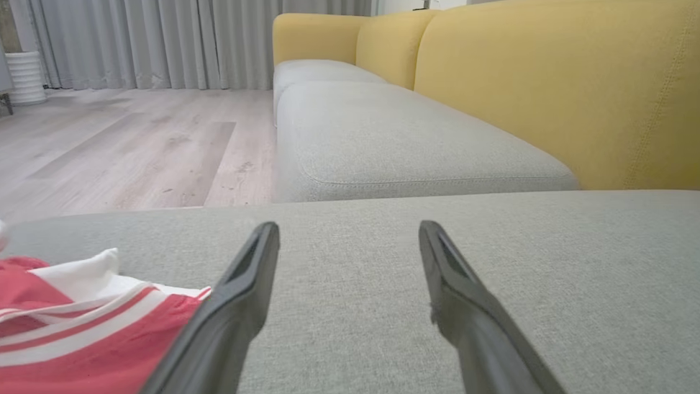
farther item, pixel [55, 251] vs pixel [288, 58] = pixel [288, 58]
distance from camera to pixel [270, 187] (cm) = 137.2
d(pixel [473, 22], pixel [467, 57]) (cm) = 11.2
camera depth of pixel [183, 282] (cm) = 25.9
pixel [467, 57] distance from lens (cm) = 117.5
